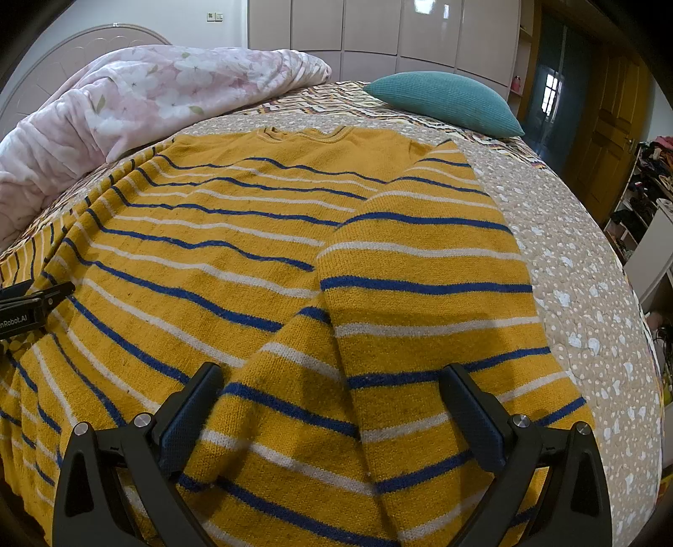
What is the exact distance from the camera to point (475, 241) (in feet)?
0.460

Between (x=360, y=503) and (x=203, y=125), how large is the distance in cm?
66.1

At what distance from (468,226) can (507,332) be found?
0.072 metres

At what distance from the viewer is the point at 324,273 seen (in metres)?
0.114

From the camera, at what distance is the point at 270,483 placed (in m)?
0.075

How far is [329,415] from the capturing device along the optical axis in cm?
9.2

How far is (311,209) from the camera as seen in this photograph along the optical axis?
0.174m

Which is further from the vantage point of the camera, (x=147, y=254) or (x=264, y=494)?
(x=147, y=254)

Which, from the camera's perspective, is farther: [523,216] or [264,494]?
[523,216]

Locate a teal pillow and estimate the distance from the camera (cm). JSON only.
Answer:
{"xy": [442, 101], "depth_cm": 46.8}

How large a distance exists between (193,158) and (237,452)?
1.082 feet

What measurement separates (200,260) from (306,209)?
80mm

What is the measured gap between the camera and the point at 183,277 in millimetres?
138

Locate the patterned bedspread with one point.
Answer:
[581,274]

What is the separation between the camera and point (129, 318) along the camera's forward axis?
0.121m

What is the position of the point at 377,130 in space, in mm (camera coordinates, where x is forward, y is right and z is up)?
(286, 60, 208)

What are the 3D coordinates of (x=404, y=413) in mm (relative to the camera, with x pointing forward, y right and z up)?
(88, 27, -46)

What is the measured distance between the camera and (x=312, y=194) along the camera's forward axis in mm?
188

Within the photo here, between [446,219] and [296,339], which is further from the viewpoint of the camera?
[446,219]

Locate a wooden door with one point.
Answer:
(606, 126)
